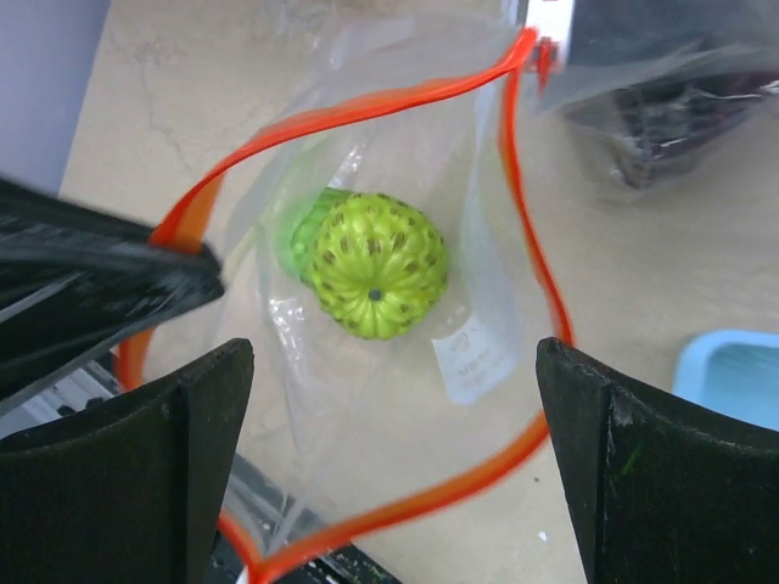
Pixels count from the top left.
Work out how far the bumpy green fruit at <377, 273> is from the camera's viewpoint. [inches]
9.3

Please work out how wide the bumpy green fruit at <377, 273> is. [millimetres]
71

